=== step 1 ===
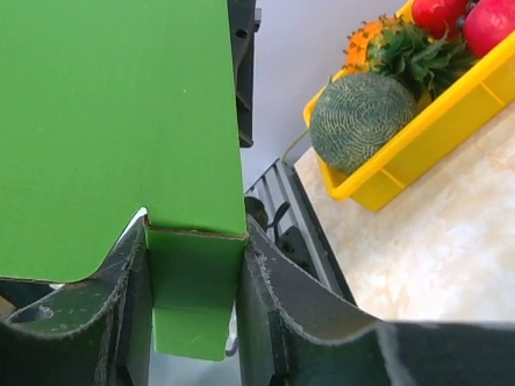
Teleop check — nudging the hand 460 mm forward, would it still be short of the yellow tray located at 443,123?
Nope.
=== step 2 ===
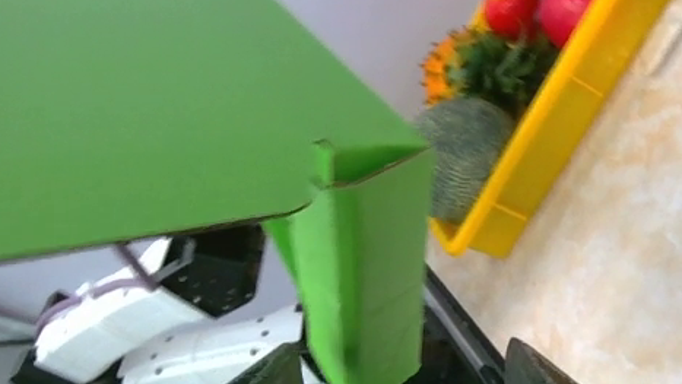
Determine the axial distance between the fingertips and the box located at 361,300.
5 mm.
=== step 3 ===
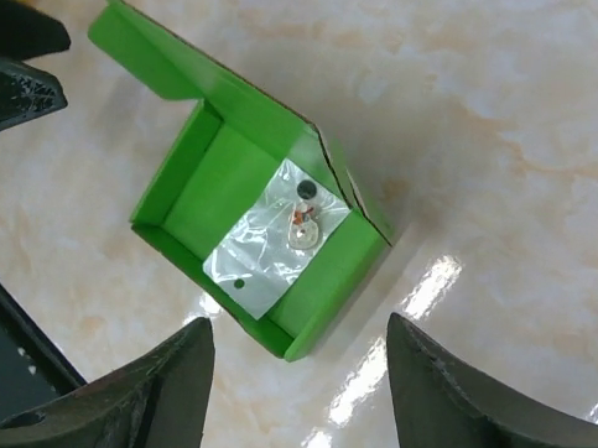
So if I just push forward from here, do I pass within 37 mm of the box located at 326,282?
Nope.
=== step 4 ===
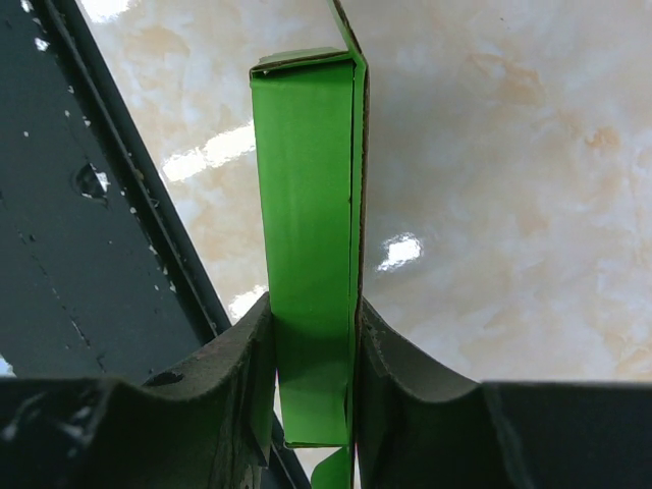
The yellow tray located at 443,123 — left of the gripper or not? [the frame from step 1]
Nope.
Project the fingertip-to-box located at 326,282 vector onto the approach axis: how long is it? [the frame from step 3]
75 mm.
